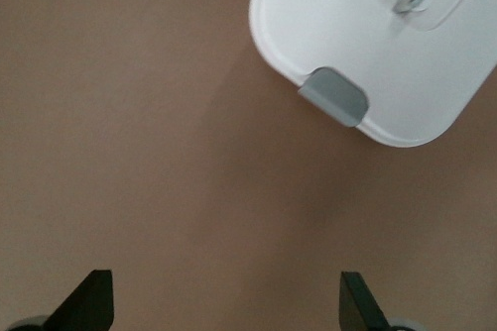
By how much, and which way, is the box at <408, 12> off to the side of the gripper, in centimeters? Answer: 15.6 to the right
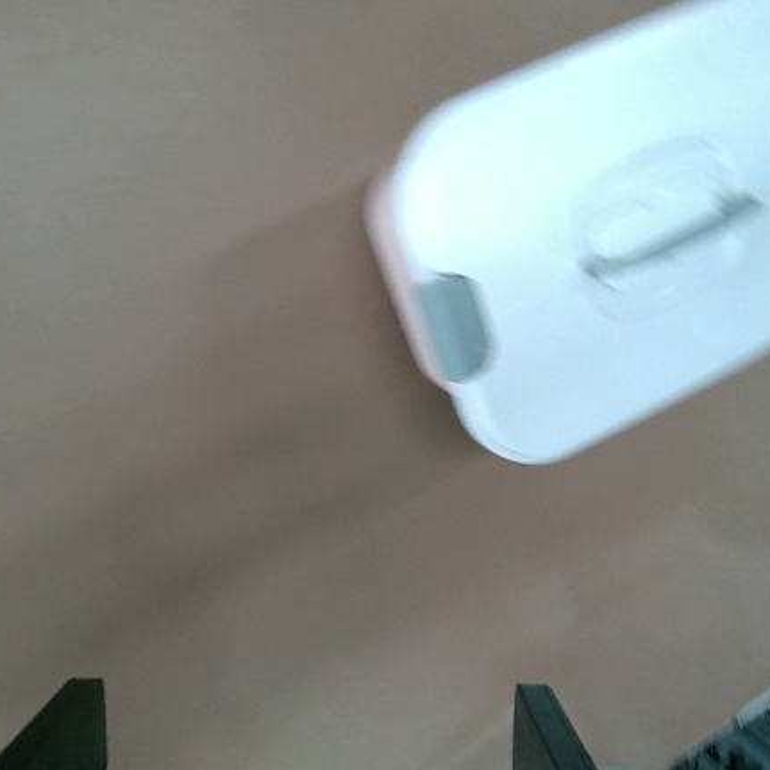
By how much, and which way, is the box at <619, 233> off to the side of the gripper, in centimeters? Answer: 18.0 to the right
